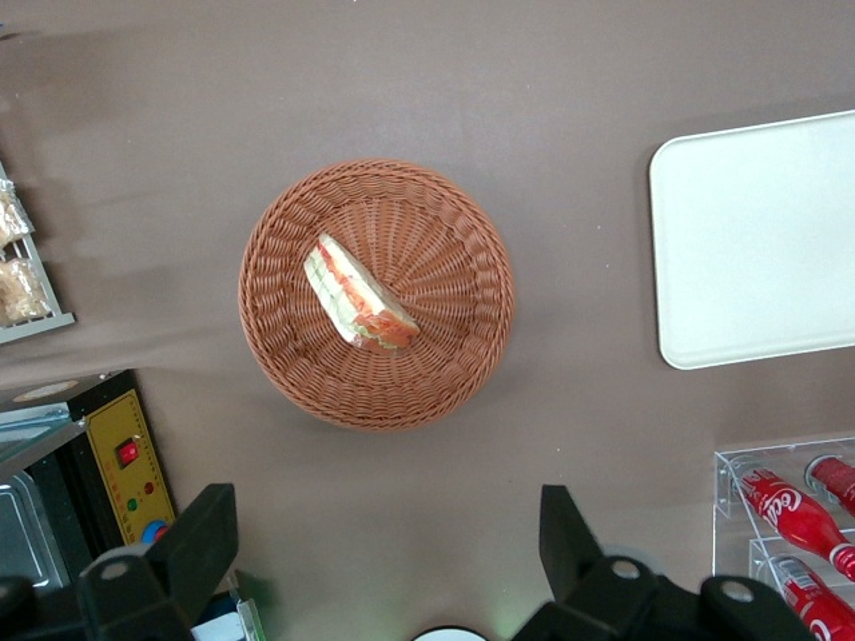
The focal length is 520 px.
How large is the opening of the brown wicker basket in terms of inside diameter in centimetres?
27
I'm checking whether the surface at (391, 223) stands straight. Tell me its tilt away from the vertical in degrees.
88
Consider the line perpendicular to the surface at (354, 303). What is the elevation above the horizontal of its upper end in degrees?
43
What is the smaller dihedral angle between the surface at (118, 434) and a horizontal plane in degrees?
89
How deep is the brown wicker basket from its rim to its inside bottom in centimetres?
4
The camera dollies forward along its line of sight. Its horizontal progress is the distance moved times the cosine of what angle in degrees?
78
